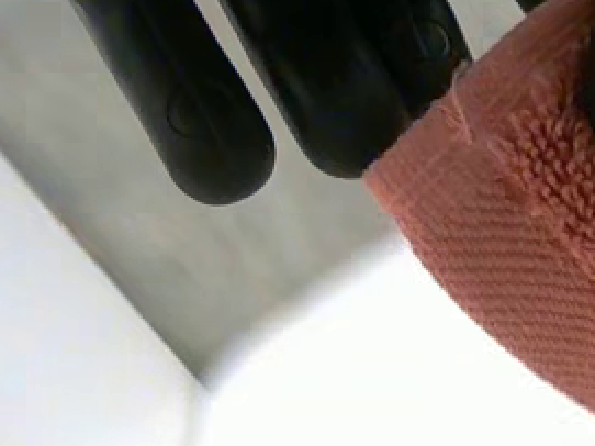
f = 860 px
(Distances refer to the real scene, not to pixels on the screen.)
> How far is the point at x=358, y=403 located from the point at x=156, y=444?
Approximately 15.6 centimetres.
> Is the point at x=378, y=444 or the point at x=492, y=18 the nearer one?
The point at x=378, y=444.
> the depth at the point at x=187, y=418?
Approximately 67.1 centimetres.
